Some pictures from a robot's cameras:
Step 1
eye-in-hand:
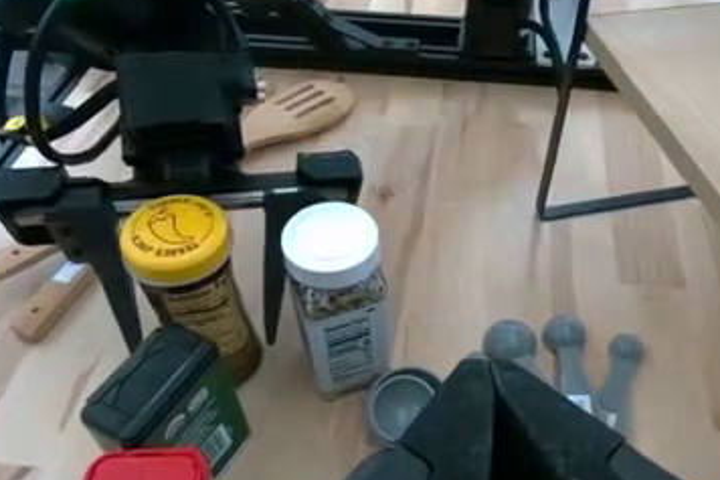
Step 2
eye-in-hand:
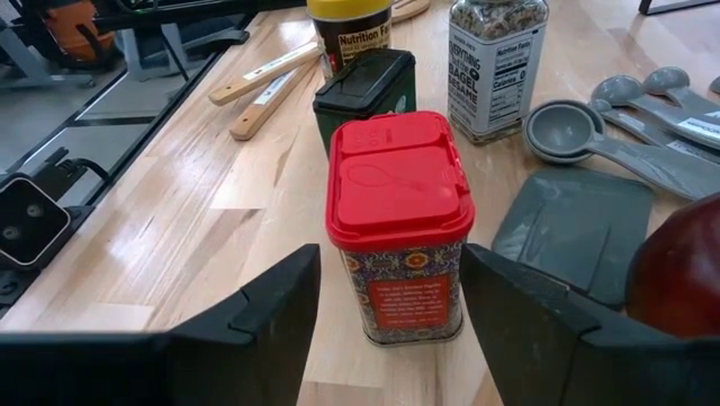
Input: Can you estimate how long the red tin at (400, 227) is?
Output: 9.6 centimeters
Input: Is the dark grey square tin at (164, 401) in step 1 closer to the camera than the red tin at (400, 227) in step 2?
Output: no
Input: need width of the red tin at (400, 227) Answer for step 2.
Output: 4.4 centimeters
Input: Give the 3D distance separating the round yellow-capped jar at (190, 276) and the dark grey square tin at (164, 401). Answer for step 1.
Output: 5.6 centimeters
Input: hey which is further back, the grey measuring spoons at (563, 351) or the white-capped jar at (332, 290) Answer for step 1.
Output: the grey measuring spoons
